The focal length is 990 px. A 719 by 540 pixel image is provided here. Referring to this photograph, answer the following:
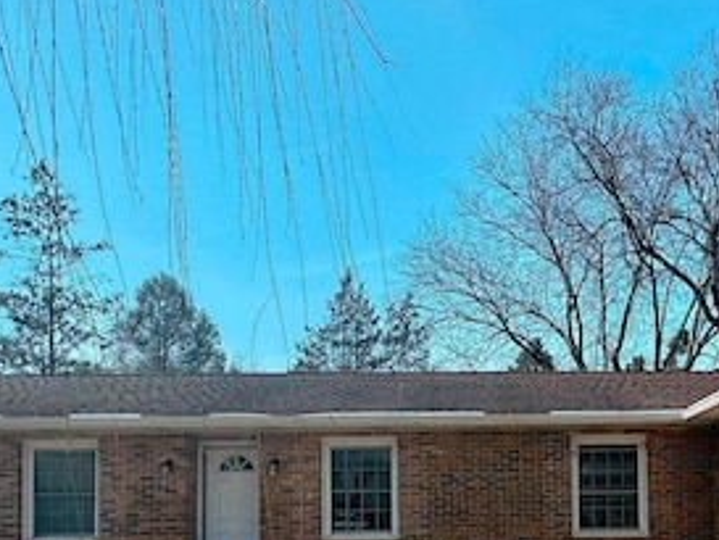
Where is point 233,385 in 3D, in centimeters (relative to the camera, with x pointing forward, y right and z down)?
(1474, -178, 168)

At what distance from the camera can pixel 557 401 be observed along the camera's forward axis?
1258cm

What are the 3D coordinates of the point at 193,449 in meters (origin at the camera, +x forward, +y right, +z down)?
(12.91, -2.05, 2.27)

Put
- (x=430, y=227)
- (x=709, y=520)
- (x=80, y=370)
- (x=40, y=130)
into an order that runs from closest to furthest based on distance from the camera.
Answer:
(x=40, y=130) → (x=709, y=520) → (x=430, y=227) → (x=80, y=370)

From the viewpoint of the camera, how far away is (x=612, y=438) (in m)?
12.1

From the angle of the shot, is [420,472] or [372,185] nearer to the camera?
[372,185]

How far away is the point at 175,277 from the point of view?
2014 mm

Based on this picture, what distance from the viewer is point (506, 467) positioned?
477 inches

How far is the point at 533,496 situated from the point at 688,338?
44.0ft

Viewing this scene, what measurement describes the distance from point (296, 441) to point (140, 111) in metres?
11.1

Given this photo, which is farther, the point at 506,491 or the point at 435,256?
the point at 435,256

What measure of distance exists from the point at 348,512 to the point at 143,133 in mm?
11096

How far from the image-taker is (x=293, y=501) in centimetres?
1256

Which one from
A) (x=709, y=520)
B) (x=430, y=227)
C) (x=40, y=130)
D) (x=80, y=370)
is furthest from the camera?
(x=80, y=370)

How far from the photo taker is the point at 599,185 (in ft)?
76.4

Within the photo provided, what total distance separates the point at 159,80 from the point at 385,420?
404 inches

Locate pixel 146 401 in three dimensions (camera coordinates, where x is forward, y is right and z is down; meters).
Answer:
(13.44, -2.72, 1.73)

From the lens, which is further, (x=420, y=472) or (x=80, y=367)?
(x=80, y=367)

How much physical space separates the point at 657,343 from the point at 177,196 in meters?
23.7

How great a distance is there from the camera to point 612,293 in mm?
24093

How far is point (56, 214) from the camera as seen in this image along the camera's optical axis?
6.89 feet

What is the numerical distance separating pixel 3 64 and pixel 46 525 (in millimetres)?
12199

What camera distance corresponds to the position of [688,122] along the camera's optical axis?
22879mm
